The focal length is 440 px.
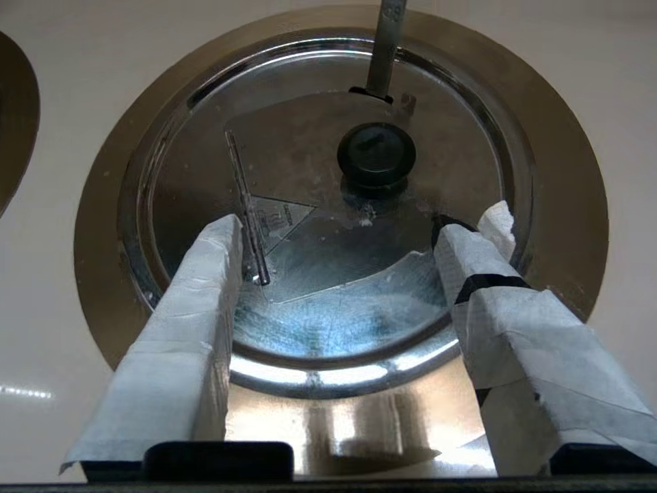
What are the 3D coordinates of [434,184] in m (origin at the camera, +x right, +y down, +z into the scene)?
(0.058, -0.034, 0.249)

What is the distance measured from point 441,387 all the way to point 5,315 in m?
0.239

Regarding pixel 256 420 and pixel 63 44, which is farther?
pixel 63 44

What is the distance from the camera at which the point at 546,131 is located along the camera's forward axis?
25.6cm

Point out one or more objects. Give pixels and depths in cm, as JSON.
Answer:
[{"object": "stainless lid", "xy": [334, 226], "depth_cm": 24.3}, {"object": "countertop well", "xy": [567, 206], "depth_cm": 23.7}, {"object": "black knob", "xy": [375, 154], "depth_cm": 23.7}]

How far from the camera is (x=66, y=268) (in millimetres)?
251

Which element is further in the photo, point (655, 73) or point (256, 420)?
point (655, 73)

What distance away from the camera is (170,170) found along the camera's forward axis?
267mm

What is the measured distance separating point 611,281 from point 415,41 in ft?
0.600

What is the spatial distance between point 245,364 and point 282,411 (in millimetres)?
29

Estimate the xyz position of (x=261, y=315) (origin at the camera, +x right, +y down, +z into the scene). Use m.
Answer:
(-0.035, 0.035, 0.224)

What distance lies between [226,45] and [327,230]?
0.161m

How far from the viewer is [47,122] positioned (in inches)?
11.90

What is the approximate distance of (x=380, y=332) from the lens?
0.216 m

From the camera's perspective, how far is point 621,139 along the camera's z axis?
0.854 feet

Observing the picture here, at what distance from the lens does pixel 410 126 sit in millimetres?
267

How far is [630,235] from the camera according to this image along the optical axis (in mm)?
234
